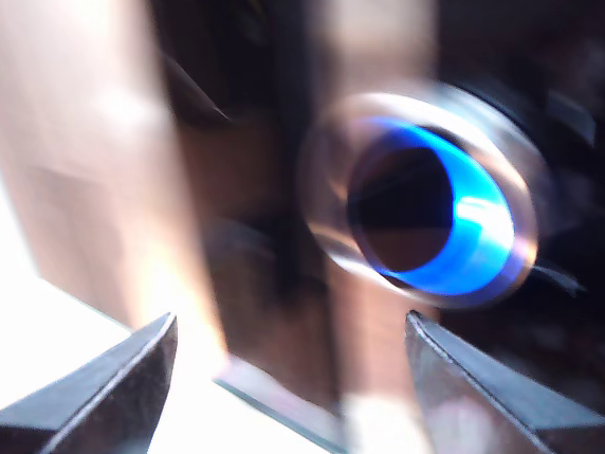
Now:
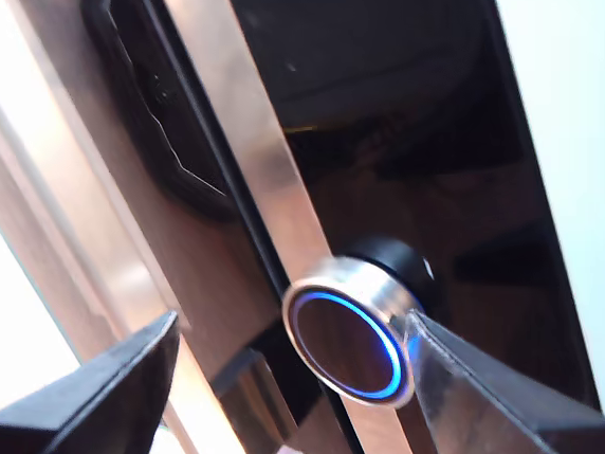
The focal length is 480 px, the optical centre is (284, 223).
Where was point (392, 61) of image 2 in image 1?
out of view
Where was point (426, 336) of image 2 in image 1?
on the gripper
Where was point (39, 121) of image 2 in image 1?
out of view
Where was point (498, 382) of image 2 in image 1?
on the gripper
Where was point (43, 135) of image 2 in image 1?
out of view
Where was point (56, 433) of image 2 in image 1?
on the gripper
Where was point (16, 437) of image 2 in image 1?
on the gripper
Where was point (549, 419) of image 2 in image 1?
on the gripper
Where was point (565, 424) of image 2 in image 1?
on the gripper
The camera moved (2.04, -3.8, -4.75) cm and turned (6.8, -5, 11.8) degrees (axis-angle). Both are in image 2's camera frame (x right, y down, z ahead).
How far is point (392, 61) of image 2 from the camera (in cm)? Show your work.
Same point in image 1: out of view, so can't triangulate
Depth ≈ 11.5 cm
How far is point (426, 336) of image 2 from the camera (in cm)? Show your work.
Same point in image 1: it moves with the camera, so can't triangulate
Depth ≈ 11.4 cm
